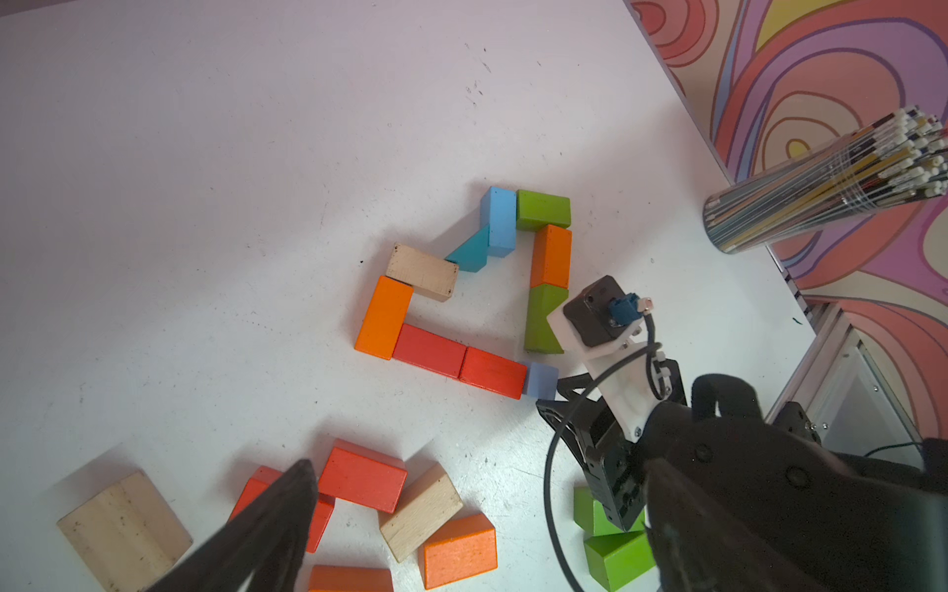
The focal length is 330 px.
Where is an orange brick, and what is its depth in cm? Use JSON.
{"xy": [384, 317], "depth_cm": 26.7}
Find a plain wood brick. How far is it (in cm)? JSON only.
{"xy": [422, 272], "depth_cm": 28.5}
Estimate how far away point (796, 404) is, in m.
0.444
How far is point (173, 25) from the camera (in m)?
0.279
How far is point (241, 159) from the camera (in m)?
0.278
